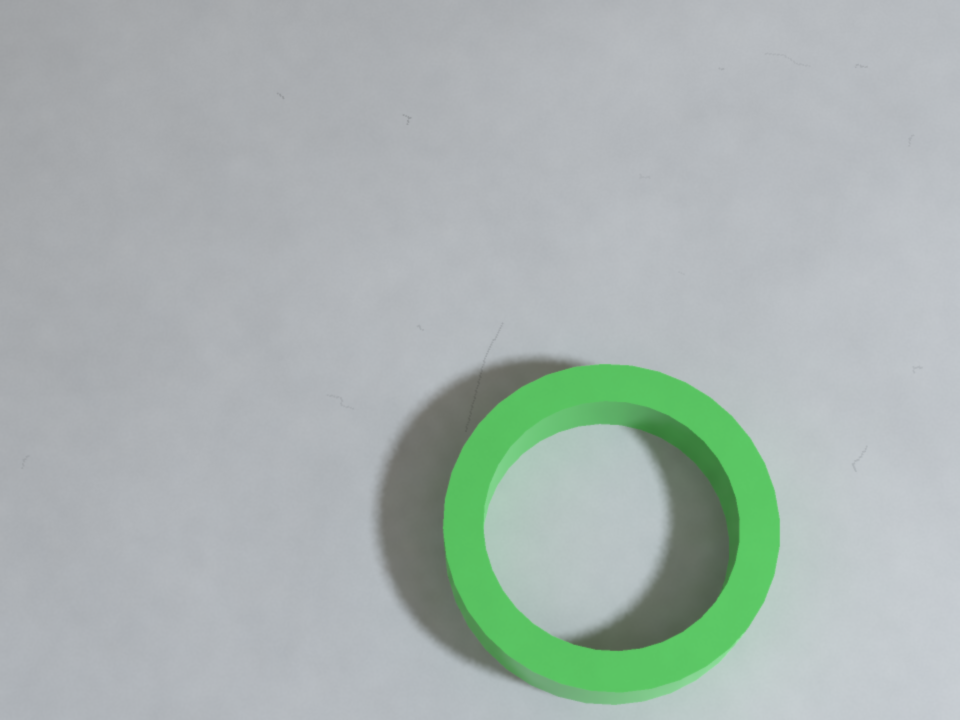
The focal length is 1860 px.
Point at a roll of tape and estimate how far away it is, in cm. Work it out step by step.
Position in the image: (656, 416)
Endpoints: (611, 364), (611, 704)
Apparent span = 704 − 364 = 340 px
Real span ≈ 10.2 cm
Distance from the camera = focal length × real span ÷ apparent span = 1860 × 10.2 ÷ 340 = 55.8 cm
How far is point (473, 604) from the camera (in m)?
0.54
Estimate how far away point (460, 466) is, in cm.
55.6
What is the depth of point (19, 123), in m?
0.62
